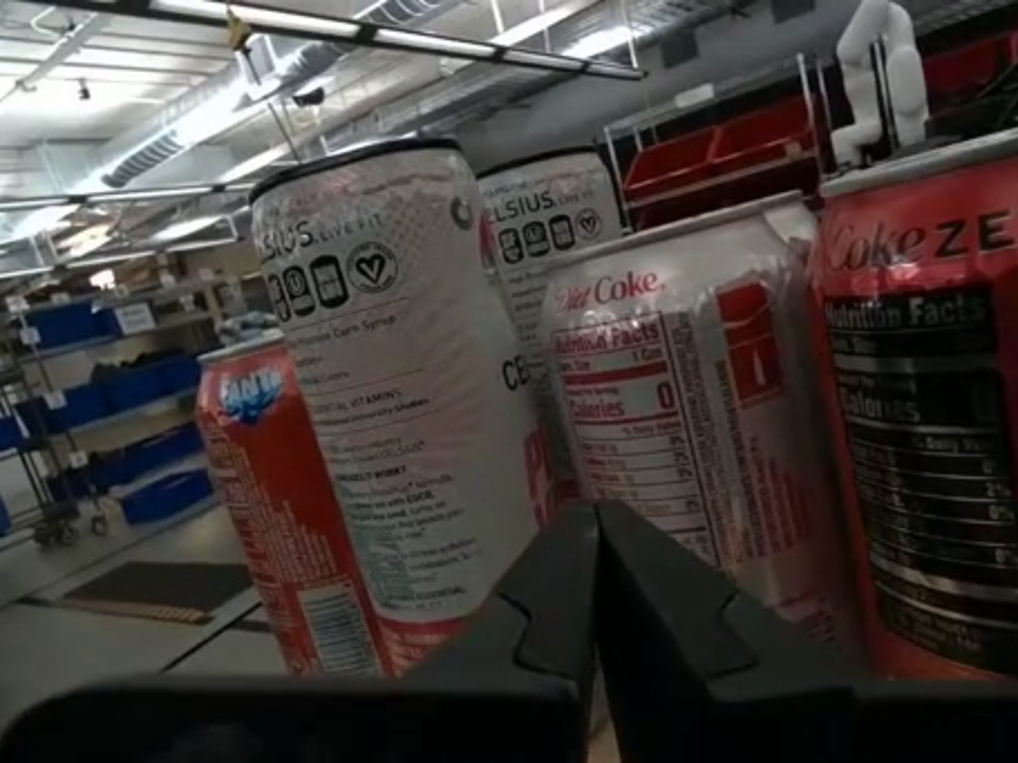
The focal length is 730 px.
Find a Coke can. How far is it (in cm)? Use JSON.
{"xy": [676, 354], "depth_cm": 14.8}
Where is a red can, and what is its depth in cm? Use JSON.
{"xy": [265, 455], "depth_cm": 20.4}
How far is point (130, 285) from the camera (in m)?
4.58
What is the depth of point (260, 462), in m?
0.20
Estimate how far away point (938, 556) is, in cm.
12.4
